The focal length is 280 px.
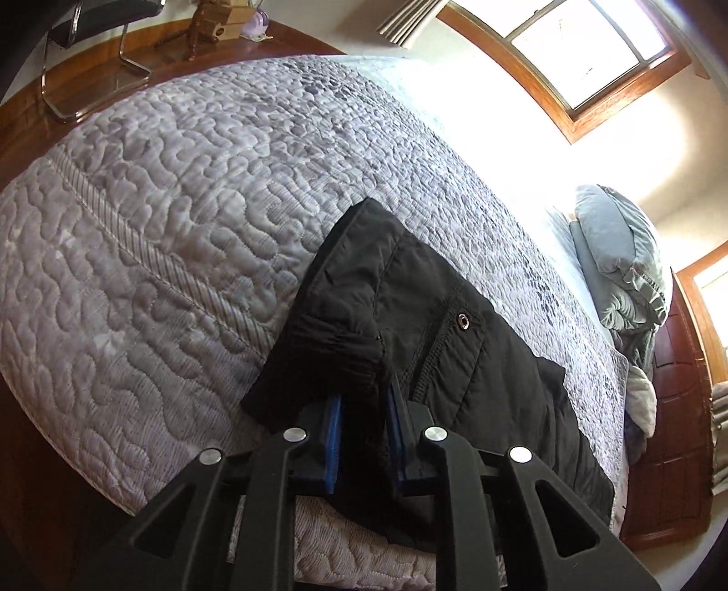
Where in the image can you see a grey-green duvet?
(624,268)

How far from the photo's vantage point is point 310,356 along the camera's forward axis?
4.63 inches

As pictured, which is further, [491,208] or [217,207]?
[491,208]

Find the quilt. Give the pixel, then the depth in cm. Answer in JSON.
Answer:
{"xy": [182, 191], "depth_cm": 16.2}

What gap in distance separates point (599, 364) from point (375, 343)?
92.0cm

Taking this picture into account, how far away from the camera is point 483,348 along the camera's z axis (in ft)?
0.705

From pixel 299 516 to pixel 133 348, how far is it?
0.461ft

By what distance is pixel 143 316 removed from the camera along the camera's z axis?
129 mm

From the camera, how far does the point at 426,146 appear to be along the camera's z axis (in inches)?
17.69

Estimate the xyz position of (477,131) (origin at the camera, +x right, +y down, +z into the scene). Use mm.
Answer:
(429, -673, 835)

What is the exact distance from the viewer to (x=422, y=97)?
2.156ft

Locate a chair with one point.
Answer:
[87,55]

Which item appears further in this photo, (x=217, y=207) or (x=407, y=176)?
(x=407, y=176)

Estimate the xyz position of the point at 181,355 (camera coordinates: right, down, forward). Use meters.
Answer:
(-0.106, 0.027, 0.136)

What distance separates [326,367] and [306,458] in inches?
1.97

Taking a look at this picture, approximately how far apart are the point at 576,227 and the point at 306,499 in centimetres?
153.5

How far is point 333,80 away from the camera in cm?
38.4

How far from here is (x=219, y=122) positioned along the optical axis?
0.200 m

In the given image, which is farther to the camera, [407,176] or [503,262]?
[503,262]

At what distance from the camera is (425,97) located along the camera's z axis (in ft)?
2.203
